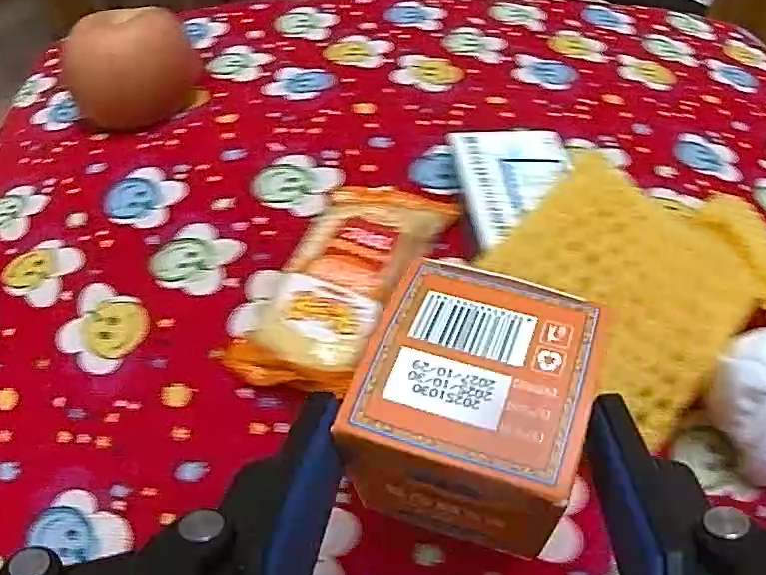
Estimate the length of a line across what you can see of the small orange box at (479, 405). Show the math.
Physical span ~ 4.2 cm
Endpoints: (357, 370), (583, 436)
Apparent span = sqrt((583 - 357)**2 + (436 - 370)**2) = 235 px
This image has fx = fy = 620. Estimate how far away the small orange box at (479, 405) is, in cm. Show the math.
Depth = focal length * physical span / apparent span = 620 * 4.2 / 235 = 11.1 cm
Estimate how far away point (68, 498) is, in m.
0.159
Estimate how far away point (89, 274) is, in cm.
22.1
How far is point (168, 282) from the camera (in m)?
0.224
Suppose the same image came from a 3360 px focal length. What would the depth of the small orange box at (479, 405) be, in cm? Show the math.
Depth = focal length * physical span / apparent span = 3360 * 4.2 / 235 = 60.1 cm
